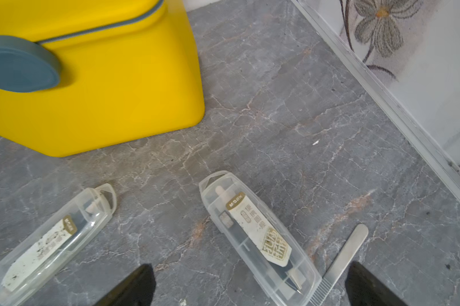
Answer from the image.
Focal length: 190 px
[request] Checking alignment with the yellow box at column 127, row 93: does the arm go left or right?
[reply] Left
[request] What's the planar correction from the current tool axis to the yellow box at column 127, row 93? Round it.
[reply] 11 centimeters left; 7 centimeters up
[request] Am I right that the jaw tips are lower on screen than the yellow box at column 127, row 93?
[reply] Yes
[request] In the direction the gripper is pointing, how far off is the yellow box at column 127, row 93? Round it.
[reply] 11 centimeters
